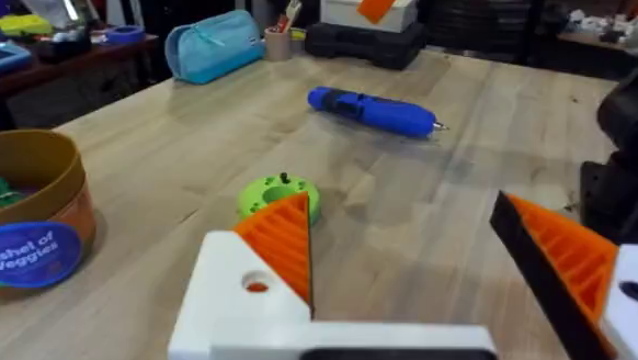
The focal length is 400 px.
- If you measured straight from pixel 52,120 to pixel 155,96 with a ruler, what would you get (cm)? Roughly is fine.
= 177
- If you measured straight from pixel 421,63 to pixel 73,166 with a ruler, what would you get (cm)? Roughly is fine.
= 72
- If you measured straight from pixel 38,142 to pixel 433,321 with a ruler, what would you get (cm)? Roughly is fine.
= 39
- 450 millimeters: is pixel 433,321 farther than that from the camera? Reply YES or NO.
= NO
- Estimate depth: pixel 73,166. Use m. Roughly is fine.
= 0.33
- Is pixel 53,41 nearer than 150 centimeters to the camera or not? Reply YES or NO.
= YES
